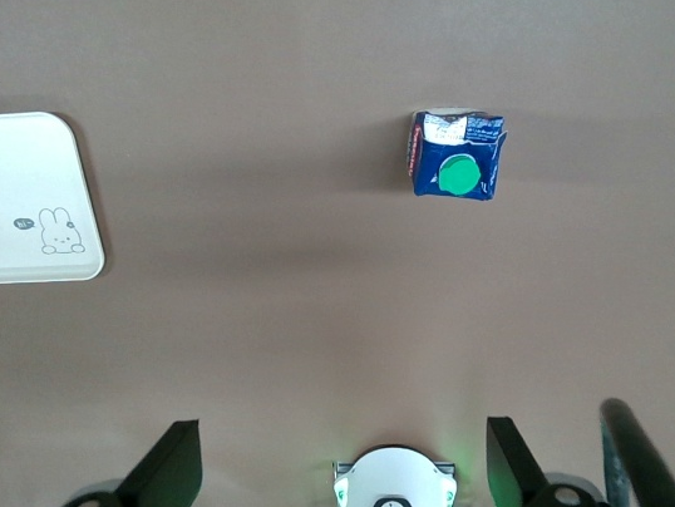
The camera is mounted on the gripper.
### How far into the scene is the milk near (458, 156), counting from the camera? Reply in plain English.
It's about 386 mm away.

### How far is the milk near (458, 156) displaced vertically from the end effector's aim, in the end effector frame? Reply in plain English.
Around 107 mm up, I think.

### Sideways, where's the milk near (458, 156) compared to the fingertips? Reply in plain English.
Maybe 79 mm right.

